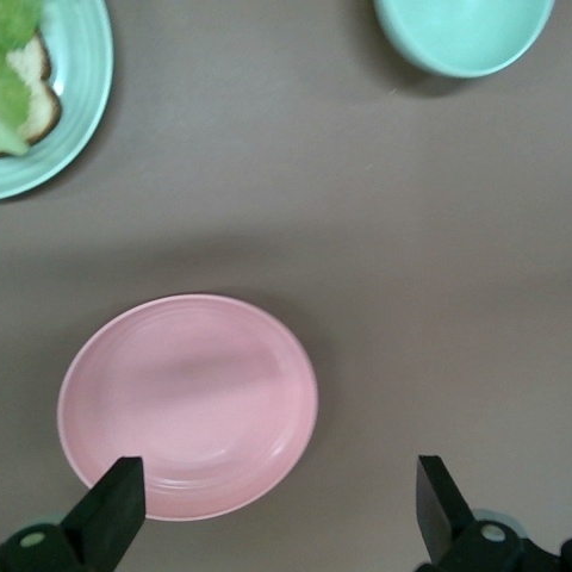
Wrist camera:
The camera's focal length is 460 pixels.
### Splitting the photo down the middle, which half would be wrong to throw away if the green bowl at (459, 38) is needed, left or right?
right

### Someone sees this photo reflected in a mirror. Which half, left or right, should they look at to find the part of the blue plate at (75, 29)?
right

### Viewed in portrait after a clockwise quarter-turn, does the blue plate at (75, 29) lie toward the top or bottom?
top

